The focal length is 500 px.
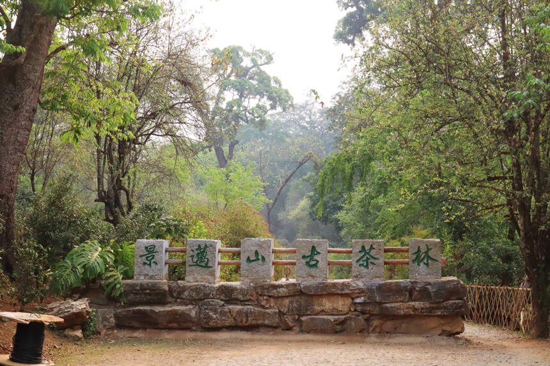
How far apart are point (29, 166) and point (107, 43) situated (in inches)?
260

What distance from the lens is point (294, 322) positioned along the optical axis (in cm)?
858

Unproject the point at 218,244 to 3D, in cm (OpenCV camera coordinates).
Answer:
(-101, 111, 890)

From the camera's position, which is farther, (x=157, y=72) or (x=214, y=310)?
(x=157, y=72)

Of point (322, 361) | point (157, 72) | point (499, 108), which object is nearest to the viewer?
point (322, 361)

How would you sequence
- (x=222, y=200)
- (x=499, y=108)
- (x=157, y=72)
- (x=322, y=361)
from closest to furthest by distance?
(x=322, y=361), (x=499, y=108), (x=157, y=72), (x=222, y=200)

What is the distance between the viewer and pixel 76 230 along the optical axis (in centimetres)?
920

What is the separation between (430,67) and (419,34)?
691mm

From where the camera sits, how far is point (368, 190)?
16203mm

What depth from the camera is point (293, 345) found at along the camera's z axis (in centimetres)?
782

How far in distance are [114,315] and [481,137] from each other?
271 inches

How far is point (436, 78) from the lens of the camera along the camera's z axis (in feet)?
28.8

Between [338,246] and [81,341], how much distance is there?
25361 millimetres

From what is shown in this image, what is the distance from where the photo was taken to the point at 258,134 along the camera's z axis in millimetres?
46781

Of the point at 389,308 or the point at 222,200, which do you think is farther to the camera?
the point at 222,200

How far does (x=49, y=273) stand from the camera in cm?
824

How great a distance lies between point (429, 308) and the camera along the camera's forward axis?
27.3 ft

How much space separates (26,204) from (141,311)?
5426 mm

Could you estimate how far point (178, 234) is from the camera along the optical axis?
10109mm

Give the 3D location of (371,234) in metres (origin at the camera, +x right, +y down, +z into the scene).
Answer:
(3.98, 2.11, 20.52)

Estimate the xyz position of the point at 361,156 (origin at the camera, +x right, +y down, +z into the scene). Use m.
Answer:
(2.08, -0.63, 11.99)

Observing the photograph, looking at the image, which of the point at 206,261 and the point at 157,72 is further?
the point at 157,72

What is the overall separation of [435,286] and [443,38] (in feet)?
14.1
